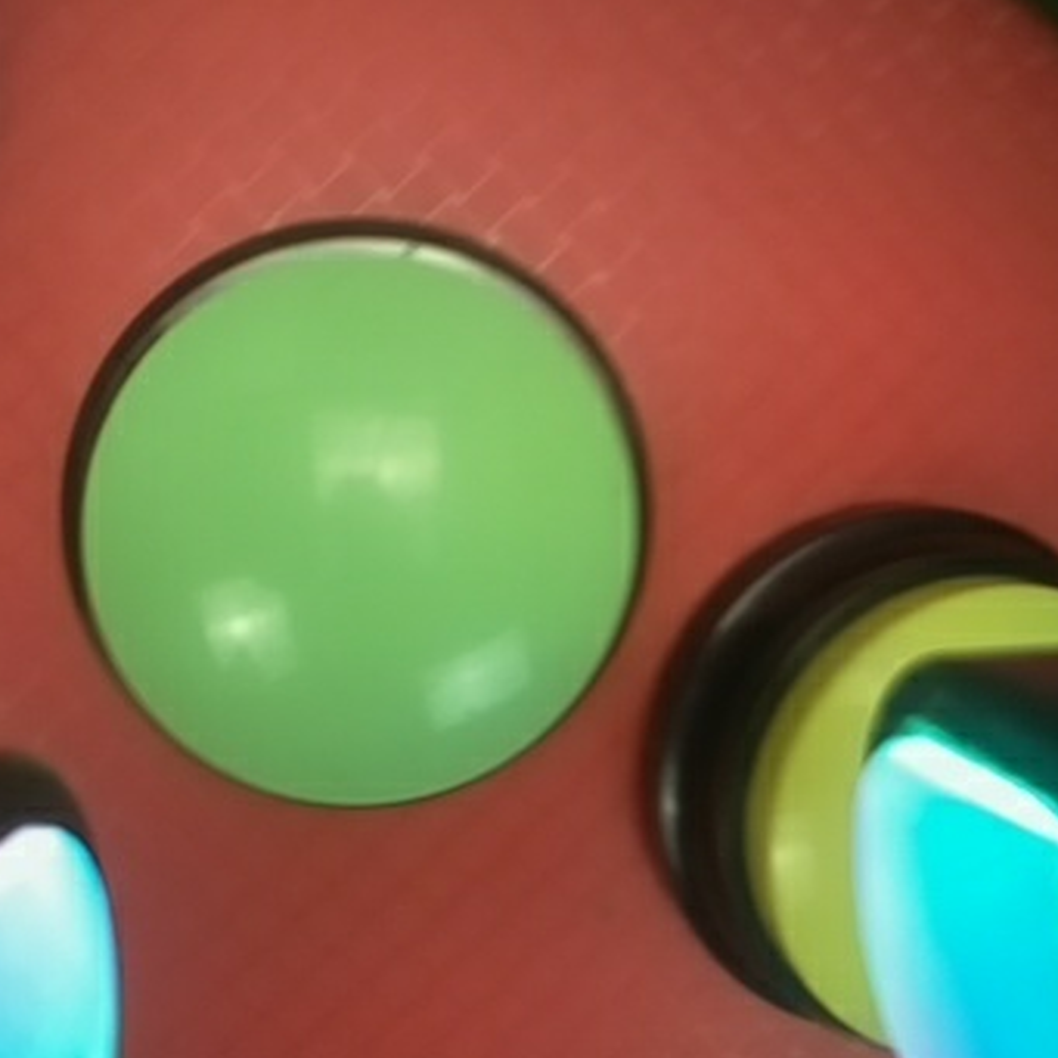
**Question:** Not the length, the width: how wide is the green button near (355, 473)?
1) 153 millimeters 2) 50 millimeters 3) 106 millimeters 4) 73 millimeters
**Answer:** 4

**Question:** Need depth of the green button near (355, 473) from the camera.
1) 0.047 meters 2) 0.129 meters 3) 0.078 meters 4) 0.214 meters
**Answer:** 2

